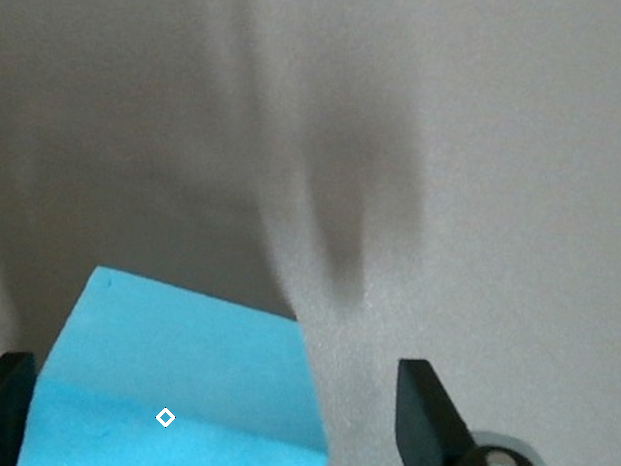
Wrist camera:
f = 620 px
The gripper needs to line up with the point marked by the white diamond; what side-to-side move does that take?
Left: 0.7 cm
